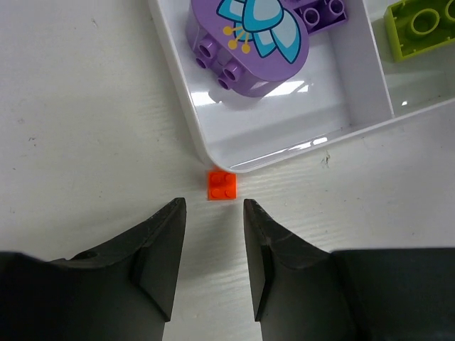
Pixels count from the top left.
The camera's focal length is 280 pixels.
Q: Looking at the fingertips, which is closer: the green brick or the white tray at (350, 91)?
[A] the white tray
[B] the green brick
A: [A]
